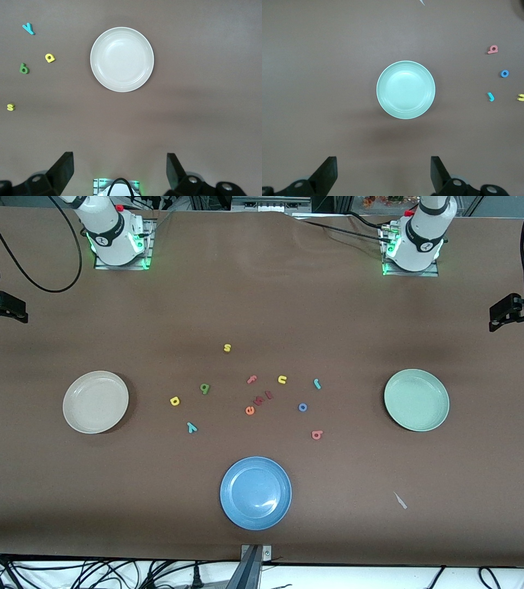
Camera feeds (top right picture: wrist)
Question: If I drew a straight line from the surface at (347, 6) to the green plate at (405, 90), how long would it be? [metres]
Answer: 0.335 meters

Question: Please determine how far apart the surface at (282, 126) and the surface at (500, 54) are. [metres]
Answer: 0.821 meters

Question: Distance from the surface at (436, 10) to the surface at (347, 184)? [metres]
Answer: 0.714 meters

